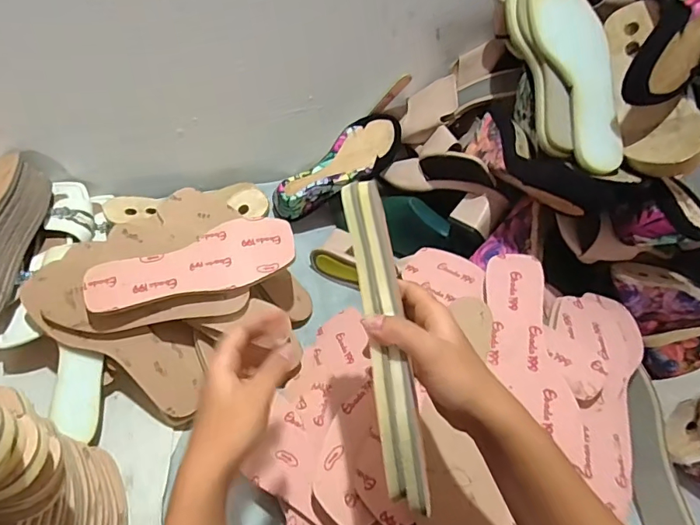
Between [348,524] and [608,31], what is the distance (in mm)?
641

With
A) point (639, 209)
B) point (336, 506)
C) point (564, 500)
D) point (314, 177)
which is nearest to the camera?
point (564, 500)

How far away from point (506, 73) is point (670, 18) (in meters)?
0.211

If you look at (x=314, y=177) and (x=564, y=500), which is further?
(x=314, y=177)

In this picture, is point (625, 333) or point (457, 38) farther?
point (457, 38)

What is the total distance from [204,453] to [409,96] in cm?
64.6

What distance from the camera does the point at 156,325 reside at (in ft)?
1.851

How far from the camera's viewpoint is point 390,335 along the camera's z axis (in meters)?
0.317

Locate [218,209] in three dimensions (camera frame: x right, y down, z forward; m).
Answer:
(-0.180, -0.073, 0.647)

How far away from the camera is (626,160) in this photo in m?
0.564

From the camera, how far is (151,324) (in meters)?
0.562

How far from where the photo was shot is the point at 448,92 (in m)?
0.730

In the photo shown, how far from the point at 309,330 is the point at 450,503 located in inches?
12.99

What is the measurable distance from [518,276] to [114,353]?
465 mm

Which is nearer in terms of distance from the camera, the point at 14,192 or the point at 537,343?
the point at 537,343

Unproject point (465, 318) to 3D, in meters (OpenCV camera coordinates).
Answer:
(0.123, 0.059, 0.526)

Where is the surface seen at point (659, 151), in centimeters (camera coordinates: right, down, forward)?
(32.4, -11.7, 53.1)

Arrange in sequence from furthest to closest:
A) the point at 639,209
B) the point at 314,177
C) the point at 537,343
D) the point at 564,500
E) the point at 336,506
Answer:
the point at 314,177 > the point at 639,209 > the point at 537,343 > the point at 336,506 > the point at 564,500

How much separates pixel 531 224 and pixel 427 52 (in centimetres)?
32.4

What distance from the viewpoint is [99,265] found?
1.752ft

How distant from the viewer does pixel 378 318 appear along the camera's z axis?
32.4cm

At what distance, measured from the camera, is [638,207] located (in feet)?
1.879

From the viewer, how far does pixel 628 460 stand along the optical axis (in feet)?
1.611
